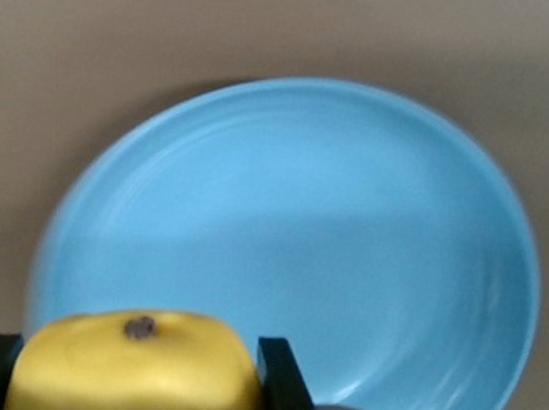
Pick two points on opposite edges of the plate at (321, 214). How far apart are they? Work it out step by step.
True size ≈ 19.2 cm
Opposite edges: (85, 173), (537, 316)
Size in the image = √((537 − 85)² + (316 − 173)²) = 474 px
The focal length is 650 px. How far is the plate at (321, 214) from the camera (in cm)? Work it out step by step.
Depth = focal length × true size / size in the image = 650 × 19.2 / 474 = 26.3 cm
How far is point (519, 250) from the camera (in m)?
0.260
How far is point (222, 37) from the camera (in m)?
0.252
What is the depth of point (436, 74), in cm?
25.7
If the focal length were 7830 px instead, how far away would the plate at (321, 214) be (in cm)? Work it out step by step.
Depth = focal length × true size / size in the image = 7830 × 19.2 / 474 = 317.2 cm
